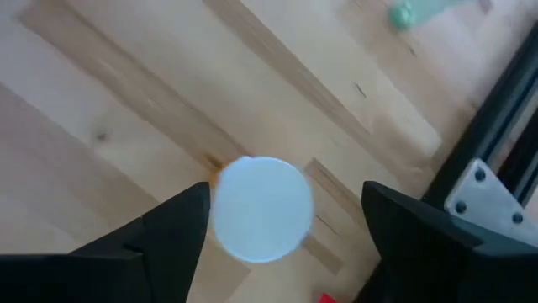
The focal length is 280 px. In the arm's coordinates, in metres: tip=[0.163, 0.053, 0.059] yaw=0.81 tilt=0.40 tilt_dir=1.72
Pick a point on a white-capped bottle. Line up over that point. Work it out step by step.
White-capped bottle: pixel (263, 209)
Going straight down, the gripper lands at: (276, 188)
Gap right in the image ≈ -0.007 m
Gap up in the image ≈ -0.010 m
Image right, in the arm's axes = (cos(yaw), sin(yaw)) = (cos(0.81), sin(0.81)) = (0.689, 0.724)
Image up, in the arm's axes = (-sin(yaw), cos(yaw)) = (-0.724, 0.689)
Move = gap right * image right + gap up * image up = -0.007 * (0.689, 0.724) + (-0.010) * (-0.724, 0.689) = (0.002, -0.012) m
Goal = tip + move = (0.163, 0.053) + (0.002, -0.012) = (0.165, 0.041) m
Distance to move = sqrt(0.002^2 + (-0.012)^2) = 0.012 m
Lined up before the move (within 0.02 m)? 0.012 < 0.02, so yes
